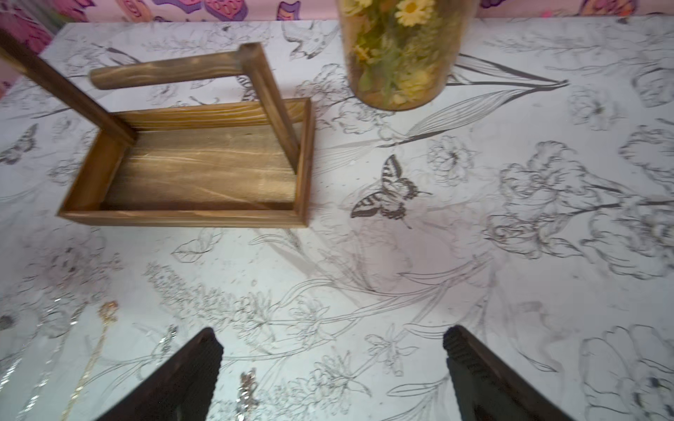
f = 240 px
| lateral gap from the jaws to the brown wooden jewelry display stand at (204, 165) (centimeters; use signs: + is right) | -17.5 |
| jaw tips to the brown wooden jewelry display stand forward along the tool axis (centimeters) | 24.9 |
